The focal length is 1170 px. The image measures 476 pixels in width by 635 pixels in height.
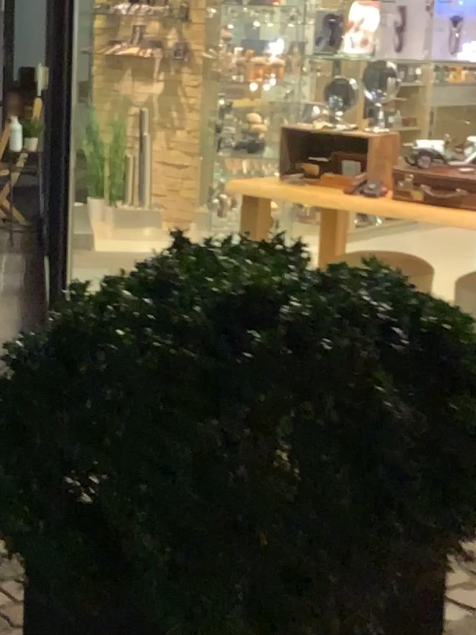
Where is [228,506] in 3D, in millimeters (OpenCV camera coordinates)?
(-12, 236, 1494)

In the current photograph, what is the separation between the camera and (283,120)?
472 centimetres

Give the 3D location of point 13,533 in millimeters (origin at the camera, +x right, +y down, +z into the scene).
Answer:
(-305, 294, 1606)

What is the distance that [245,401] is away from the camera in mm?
1543

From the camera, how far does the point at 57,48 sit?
4391mm

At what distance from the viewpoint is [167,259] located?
1803 millimetres

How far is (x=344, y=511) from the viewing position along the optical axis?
1515 millimetres

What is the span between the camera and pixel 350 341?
5.33 ft

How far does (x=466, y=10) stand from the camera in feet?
14.7

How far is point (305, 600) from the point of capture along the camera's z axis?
1522mm

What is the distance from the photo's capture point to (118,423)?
5.13 feet

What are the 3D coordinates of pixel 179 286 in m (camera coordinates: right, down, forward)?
(-0.09, -0.05, 1.75)
